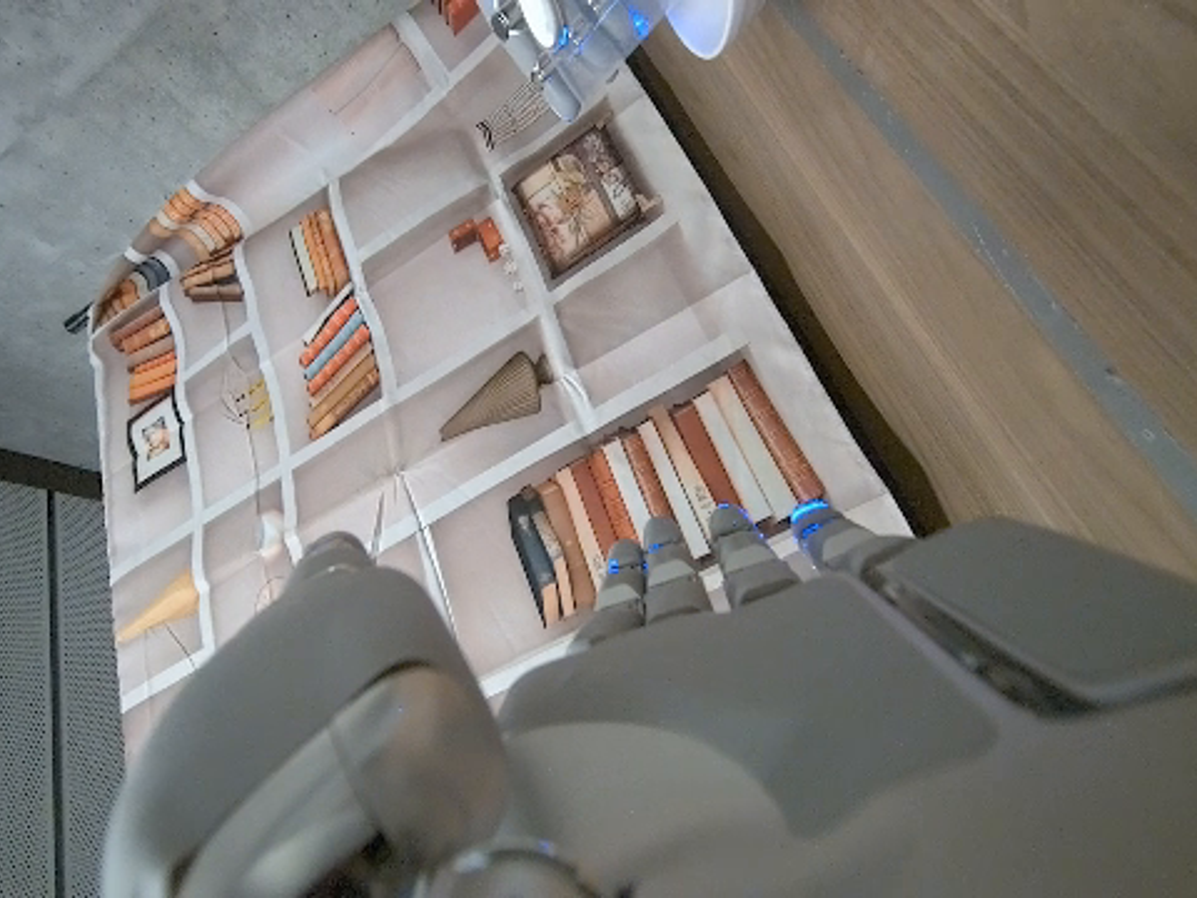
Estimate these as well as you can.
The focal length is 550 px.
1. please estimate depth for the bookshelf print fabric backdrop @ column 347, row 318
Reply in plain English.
69.8 centimeters.
